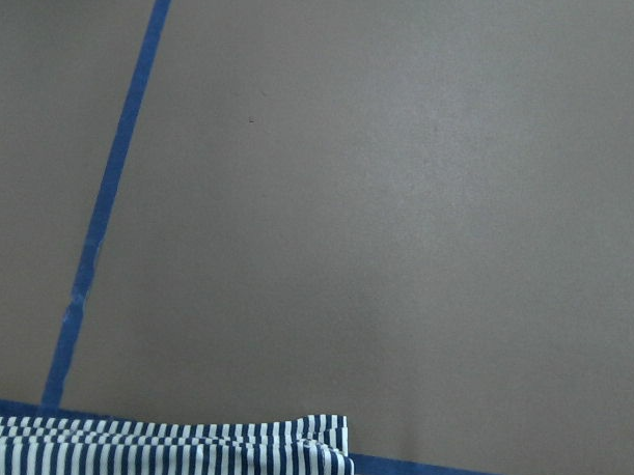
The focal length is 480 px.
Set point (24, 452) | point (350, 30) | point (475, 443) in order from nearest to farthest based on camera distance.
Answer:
point (24, 452)
point (475, 443)
point (350, 30)

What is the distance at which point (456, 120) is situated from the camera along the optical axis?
0.314 m

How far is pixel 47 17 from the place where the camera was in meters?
0.312

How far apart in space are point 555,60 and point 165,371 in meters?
0.324

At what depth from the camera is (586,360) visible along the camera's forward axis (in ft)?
0.900

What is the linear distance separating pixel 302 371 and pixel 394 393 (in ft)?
0.170

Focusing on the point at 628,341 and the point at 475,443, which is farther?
the point at 628,341

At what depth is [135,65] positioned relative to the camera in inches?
12.08

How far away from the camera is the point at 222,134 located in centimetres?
29.8

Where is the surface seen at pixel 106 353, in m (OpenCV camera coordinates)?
(-0.112, 0.062, 0.256)

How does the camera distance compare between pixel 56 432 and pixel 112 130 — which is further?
pixel 112 130

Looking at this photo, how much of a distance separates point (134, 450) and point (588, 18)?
1.324 feet

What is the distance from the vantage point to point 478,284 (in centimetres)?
28.3

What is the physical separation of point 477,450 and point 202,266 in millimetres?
181

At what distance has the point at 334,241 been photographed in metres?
0.284

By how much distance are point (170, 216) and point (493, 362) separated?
203mm

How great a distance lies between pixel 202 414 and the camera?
251 millimetres

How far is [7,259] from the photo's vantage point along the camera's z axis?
0.871 ft

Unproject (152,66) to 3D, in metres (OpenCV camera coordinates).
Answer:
(-0.106, -0.109, 0.307)

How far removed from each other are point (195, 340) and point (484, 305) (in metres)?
0.165

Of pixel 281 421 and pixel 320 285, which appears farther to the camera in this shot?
pixel 320 285

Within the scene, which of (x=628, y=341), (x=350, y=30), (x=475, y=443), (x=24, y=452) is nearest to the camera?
(x=24, y=452)

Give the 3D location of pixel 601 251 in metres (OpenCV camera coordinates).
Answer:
(0.175, 0.009, 0.295)
